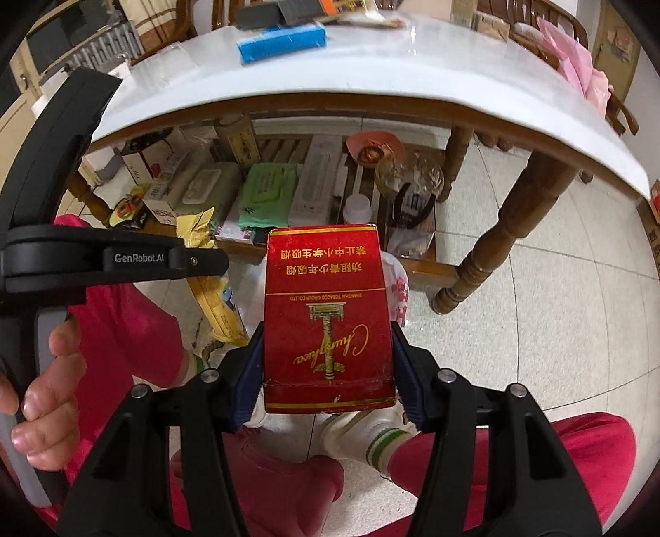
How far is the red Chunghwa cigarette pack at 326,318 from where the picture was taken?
About 104mm.
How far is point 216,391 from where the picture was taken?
About 66mm.
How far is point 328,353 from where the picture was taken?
About 98mm.
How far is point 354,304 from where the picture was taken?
About 106mm.
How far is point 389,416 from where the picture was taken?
About 366mm.
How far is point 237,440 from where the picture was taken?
About 355mm.
